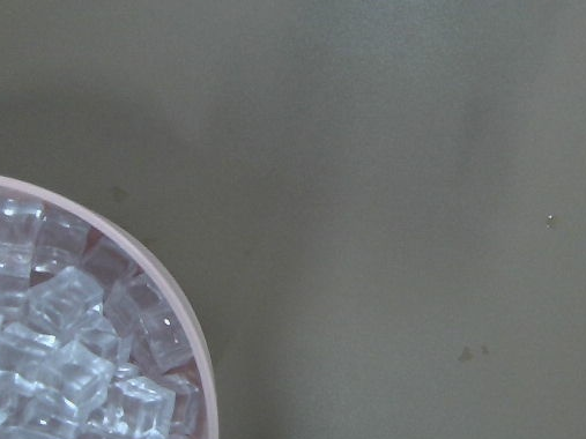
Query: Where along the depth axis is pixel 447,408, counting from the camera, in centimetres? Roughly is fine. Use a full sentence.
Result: The camera is separated from pixel 447,408 by 29 centimetres.
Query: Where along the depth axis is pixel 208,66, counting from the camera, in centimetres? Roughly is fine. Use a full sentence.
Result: The camera is separated from pixel 208,66 by 29 centimetres.
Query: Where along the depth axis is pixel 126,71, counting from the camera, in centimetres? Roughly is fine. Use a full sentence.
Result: The camera is separated from pixel 126,71 by 29 centimetres.
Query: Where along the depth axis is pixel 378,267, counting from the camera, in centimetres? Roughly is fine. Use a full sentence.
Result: The camera is separated from pixel 378,267 by 29 centimetres.
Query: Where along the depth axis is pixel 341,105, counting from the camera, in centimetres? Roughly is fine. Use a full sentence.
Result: The camera is separated from pixel 341,105 by 29 centimetres.
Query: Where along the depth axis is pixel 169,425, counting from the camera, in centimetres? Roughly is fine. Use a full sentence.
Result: The camera is separated from pixel 169,425 by 24 centimetres.
